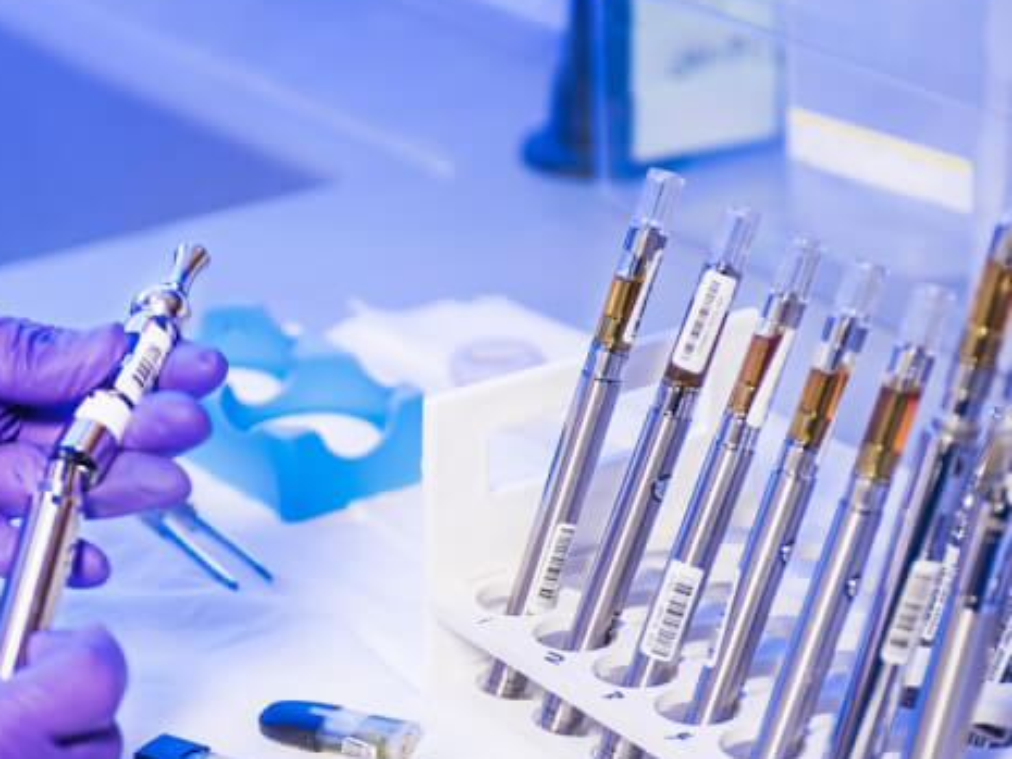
Operator: Can you estimate how wide the barcode label at x=671, y=612 actually is? No need to be exact.
Robot: About 1 cm across.
Operator: What's the straight distance from the barcode label at x=671, y=612 over to the silver cylindrical device at x=849, y=560? No need to be exact.
Robot: Somewhere around 5 cm.
Operator: What's the camera depth reading for the silver cylindrical device at x=849, y=560? No need to be exact.
Robot: Looks like 72 cm.
Operator: How far back from the lens is the metal mouthpiece? No need to be exact.
Robot: The metal mouthpiece sits about 77 cm away.
